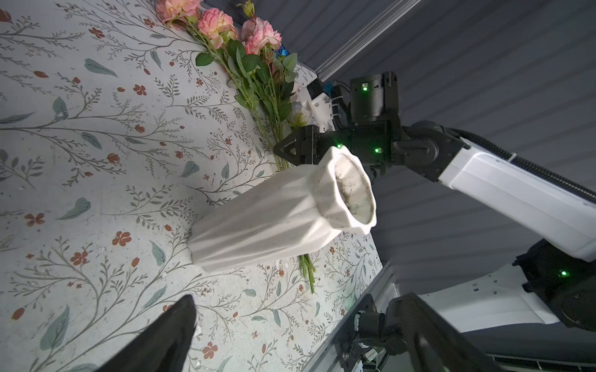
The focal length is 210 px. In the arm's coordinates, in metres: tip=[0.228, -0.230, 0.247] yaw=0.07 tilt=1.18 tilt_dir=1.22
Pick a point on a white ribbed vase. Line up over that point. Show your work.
White ribbed vase: at (283, 209)
Where the gripper would land: (147, 316)
Offset right in the picture ~ 0.029 m
Offset up in the picture ~ 0.068 m
Picture right, in the arm's axes = (cos(yaw), sin(yaw)) = (cos(0.07), sin(0.07)) = (0.998, 0.070)
Picture up, in the arm's axes = (-sin(yaw), cos(yaw)) = (-0.070, 0.998)
Move = offset right * picture right + offset up * picture up = 0.029 * (0.998, 0.070) + 0.068 * (-0.070, 0.998) = (0.024, 0.070) m
New position = tip + move = (0.228, -0.230) + (0.024, 0.070) = (0.252, -0.160) m
Distance to move = sqrt(0.024**2 + 0.070**2) = 0.074 m
Lined up to begin with (within 0.02 m)? 0.074 >= 0.02, so no
